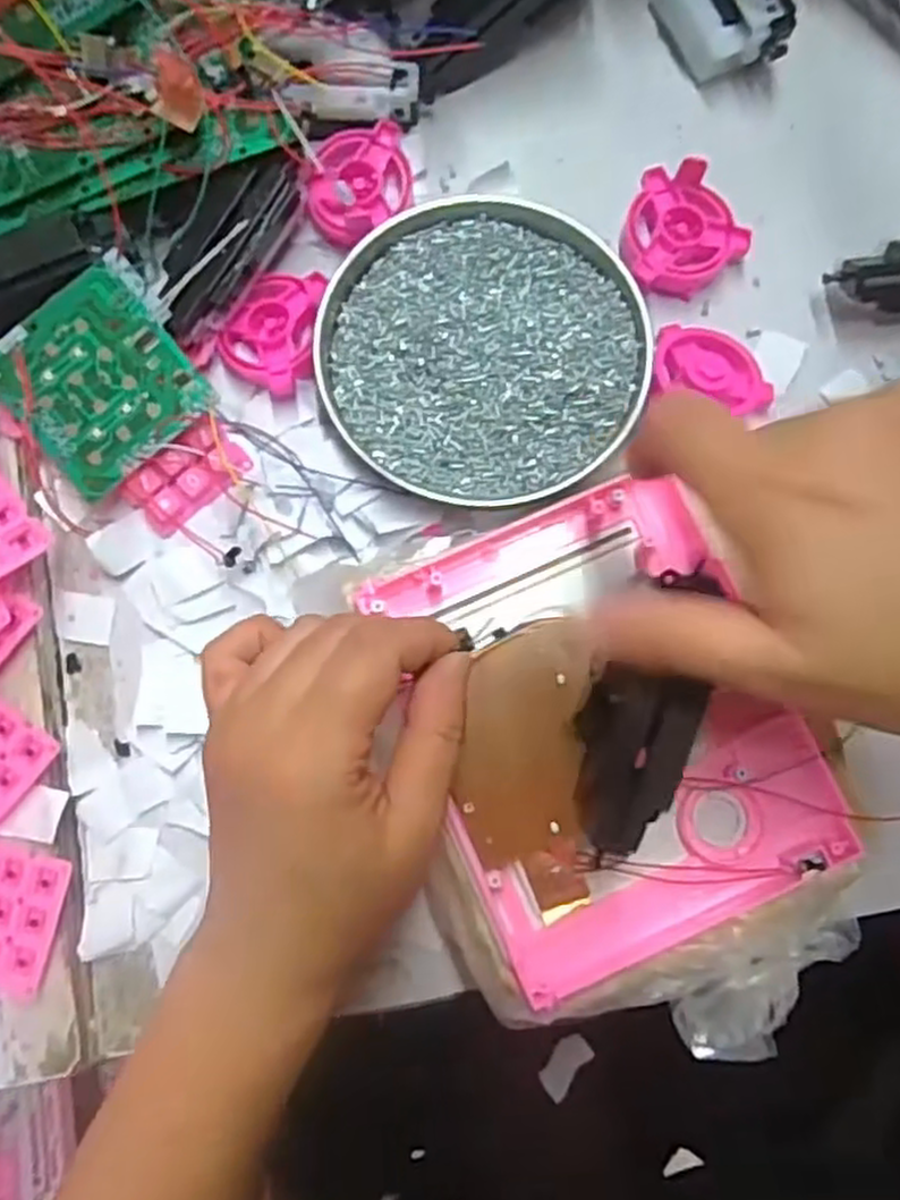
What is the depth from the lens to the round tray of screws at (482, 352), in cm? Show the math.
Opposite edges: (312, 352), (652, 352)
True size parallel to the image plane ≈ 14.6 cm
Apparent size = 652 − 312 = 340 px
Focal length ≈ 840 px
Distance = focal length × true size ÷ apparent size = 840 × 14.6 ÷ 340 = 36.1 cm
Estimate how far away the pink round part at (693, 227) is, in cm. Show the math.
Opposite edges: (643, 172), (712, 281)
True size parallel to the image plane ≈ 5.7 cm
Apparent size = √((712 − 643)² + (281 − 172)²) = 129 px
Distance = focal length × true size ÷ apparent size = 840 × 5.7 ÷ 129 = 37.1 cm
